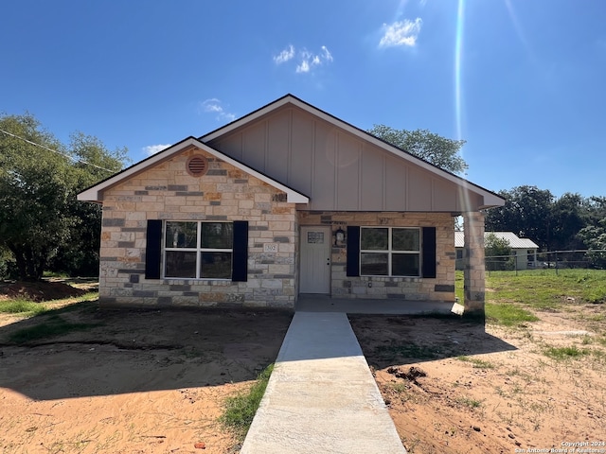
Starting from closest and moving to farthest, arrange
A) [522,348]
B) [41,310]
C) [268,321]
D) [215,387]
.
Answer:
[215,387]
[522,348]
[268,321]
[41,310]

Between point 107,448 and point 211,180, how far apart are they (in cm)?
646

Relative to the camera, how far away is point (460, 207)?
8.78 meters

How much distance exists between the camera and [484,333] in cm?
715

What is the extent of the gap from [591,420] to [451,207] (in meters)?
5.78

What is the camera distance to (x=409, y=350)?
5828mm

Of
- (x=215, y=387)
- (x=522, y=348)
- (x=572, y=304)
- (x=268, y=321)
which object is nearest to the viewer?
(x=215, y=387)

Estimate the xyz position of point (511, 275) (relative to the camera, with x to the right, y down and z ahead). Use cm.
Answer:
(1227, 287, 2125)

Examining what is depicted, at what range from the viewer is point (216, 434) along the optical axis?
128 inches

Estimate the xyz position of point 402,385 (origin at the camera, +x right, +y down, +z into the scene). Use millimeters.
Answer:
(1213, 1926, 4391)

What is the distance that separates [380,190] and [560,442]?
641cm

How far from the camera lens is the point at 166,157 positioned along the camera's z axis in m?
8.68

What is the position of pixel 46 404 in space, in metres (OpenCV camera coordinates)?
(-2.73, 1.89, 3.85)

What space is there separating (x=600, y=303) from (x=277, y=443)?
11917mm

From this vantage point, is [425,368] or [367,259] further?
[367,259]

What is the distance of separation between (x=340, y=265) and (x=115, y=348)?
256 inches

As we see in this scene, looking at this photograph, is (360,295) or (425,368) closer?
(425,368)

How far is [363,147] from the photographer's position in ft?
30.6

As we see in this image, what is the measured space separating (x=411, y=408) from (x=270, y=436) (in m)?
1.59

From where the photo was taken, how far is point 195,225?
8.91 m

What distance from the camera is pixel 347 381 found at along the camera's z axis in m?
4.36

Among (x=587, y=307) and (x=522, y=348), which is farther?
(x=587, y=307)

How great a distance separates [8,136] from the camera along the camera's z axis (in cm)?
1989
